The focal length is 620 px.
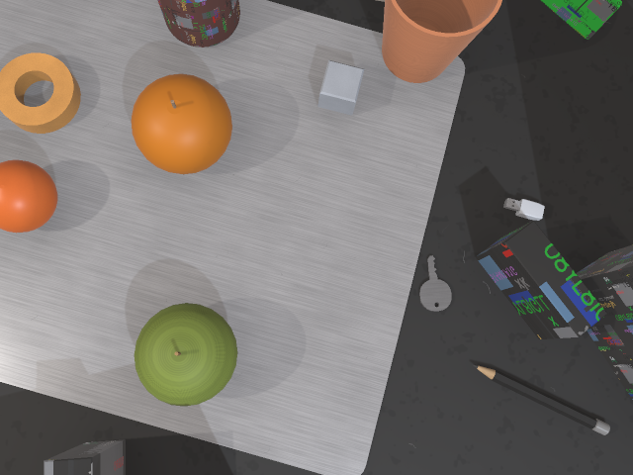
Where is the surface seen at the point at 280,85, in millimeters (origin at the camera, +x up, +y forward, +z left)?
(133, 544, 32)

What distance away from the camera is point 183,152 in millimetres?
466

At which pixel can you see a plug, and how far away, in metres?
(525,208), 0.525 metres

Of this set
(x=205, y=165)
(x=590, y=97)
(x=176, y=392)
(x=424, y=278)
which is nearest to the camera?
(x=176, y=392)

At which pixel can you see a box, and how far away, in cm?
(541, 284), 45.1 cm

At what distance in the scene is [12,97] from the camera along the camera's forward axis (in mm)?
509

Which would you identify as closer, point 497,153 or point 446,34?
point 446,34

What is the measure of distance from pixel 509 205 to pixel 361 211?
126mm

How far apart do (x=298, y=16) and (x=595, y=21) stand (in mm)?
275

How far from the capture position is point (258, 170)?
0.528 m

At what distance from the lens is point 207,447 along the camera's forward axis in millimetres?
486

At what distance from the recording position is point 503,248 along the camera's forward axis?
0.463 meters

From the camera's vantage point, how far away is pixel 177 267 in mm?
509

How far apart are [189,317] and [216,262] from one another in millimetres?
79

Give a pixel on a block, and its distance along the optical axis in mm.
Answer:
[340, 87], 513 mm

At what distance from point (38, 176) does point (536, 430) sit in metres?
0.440

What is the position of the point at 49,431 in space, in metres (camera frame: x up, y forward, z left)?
(-0.151, 0.482, 0.207)

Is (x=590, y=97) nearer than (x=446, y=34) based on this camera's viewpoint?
No

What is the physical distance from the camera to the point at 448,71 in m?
0.554

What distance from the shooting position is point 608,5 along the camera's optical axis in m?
0.576
